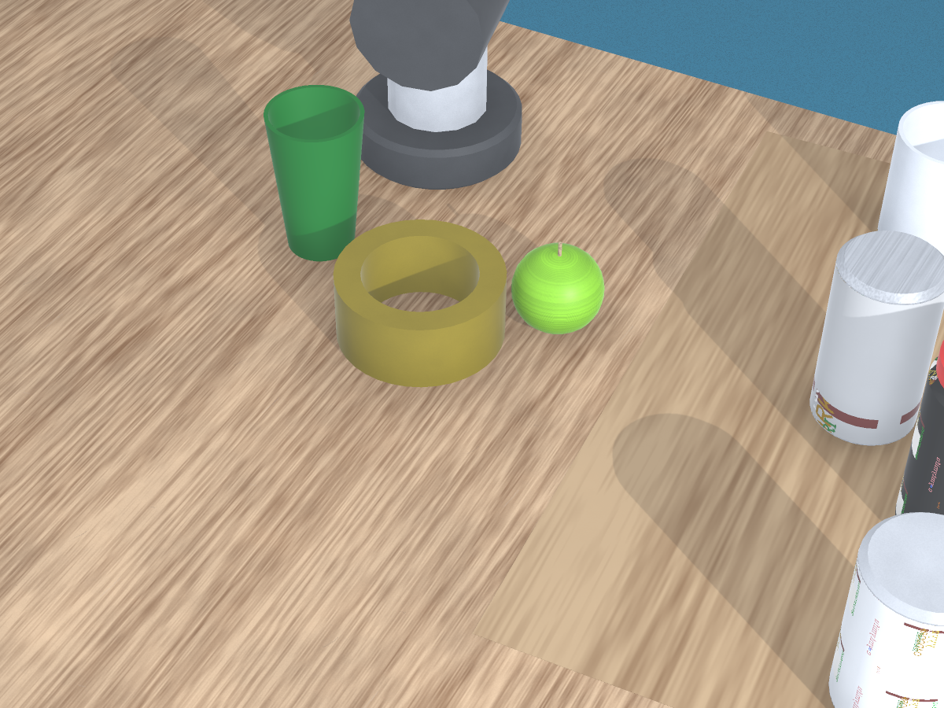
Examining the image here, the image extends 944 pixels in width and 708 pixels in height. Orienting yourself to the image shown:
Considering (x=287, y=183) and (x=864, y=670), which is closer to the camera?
(x=864, y=670)

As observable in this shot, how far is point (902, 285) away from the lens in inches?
40.52

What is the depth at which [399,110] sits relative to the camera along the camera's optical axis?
128.9cm

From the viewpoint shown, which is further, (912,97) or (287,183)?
(912,97)

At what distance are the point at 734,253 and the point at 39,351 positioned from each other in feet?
1.547

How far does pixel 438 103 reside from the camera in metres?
1.270

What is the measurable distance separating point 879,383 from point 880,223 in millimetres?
222

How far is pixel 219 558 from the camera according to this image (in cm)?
103.3

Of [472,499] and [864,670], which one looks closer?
[864,670]

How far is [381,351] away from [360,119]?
0.158 m

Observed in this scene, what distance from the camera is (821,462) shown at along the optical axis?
109.4cm

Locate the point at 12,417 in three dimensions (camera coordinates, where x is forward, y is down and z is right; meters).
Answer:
(1.116, 0.039, -0.284)

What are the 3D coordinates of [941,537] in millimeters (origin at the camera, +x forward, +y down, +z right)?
(902, 92, 235)

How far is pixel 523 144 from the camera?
4.383 feet

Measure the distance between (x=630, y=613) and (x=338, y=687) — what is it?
168 millimetres

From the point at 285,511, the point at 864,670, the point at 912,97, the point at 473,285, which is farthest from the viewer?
the point at 912,97

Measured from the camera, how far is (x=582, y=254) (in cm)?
115.8

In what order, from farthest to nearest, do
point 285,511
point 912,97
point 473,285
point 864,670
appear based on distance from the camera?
1. point 912,97
2. point 473,285
3. point 285,511
4. point 864,670

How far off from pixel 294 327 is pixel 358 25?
0.214m

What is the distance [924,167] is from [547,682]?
1.478 feet

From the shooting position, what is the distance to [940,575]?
884mm

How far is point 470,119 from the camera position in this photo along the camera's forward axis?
1.291m

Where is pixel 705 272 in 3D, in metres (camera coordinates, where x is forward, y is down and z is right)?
(1.227, -0.055, 0.159)
